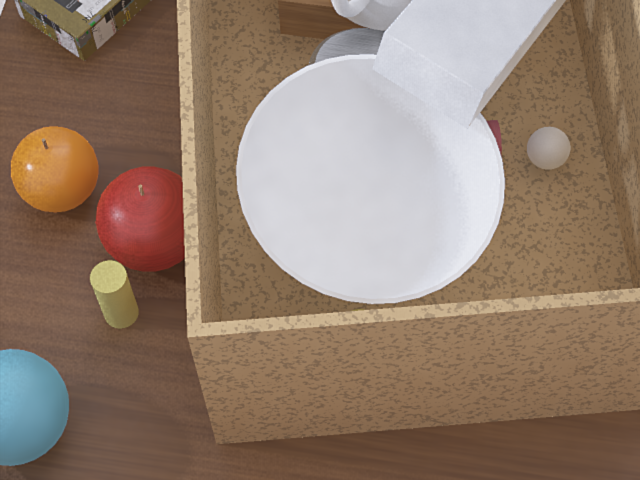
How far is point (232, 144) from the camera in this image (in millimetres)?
945

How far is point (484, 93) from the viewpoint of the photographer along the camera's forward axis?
762mm

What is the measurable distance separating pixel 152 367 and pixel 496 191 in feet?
0.861

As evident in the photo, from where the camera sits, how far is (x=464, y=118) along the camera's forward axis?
2.575ft

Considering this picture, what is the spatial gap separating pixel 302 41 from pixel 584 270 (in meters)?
0.283

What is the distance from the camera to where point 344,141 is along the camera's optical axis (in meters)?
0.819

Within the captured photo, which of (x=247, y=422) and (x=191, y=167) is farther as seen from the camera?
(x=247, y=422)

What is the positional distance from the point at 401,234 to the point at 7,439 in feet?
0.898

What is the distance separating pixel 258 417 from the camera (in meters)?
0.800

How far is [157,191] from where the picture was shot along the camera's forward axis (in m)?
0.853

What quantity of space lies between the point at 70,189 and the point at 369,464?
0.280 m

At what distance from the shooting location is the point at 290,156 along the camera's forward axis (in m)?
0.808

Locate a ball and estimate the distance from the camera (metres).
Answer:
[548,148], 0.905 metres

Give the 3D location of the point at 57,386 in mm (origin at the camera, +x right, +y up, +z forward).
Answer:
(-165, -92, 803)

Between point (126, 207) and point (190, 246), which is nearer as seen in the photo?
point (190, 246)

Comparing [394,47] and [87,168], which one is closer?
[394,47]

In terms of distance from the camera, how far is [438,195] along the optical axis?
0.811 m

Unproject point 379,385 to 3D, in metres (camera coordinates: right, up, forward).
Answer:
(0.036, -0.088, 0.769)
